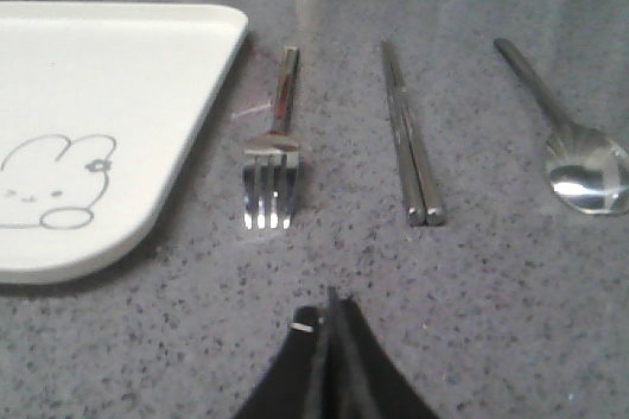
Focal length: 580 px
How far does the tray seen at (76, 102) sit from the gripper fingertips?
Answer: 0.252 metres
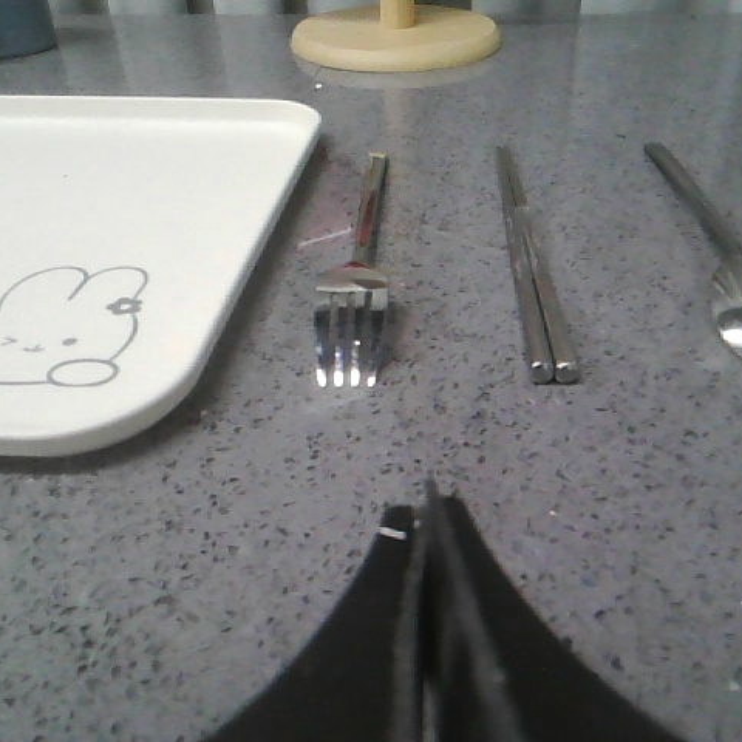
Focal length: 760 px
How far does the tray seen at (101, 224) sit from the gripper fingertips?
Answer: 0.251 metres
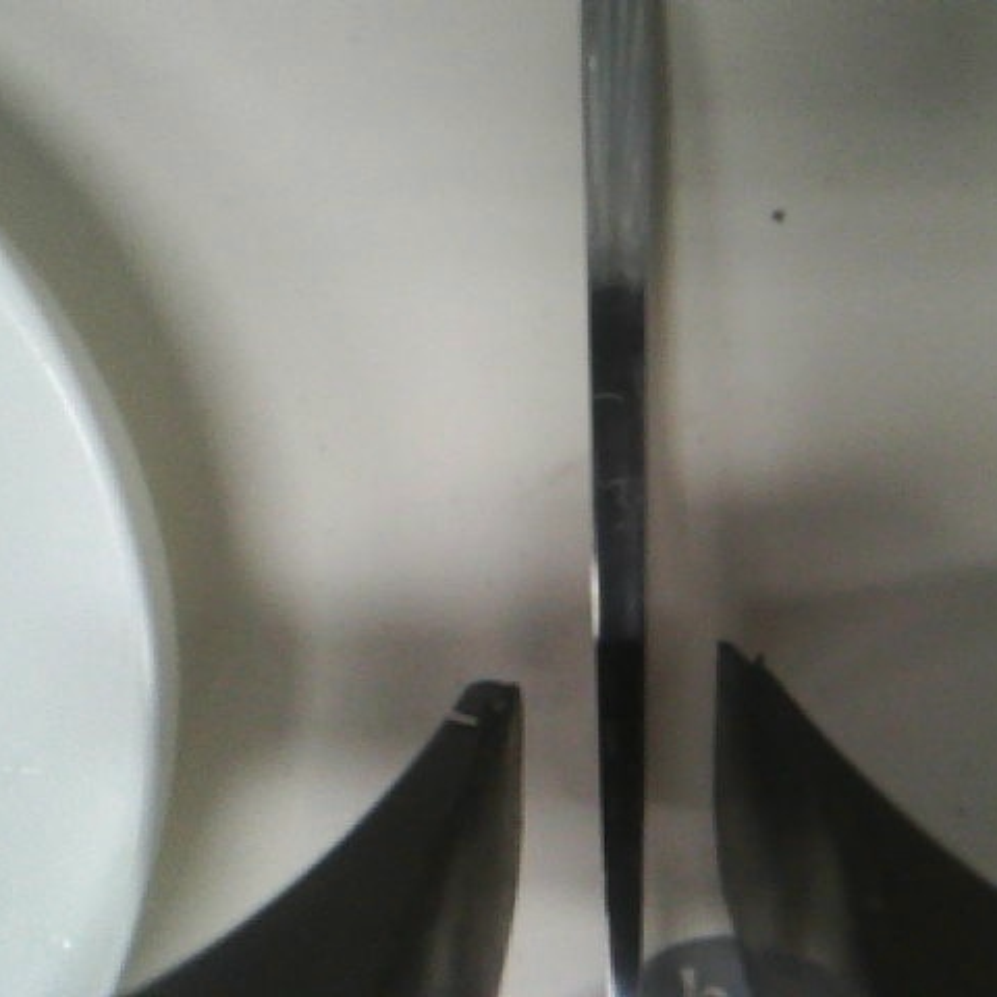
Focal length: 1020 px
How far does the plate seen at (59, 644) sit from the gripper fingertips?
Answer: 0.079 metres
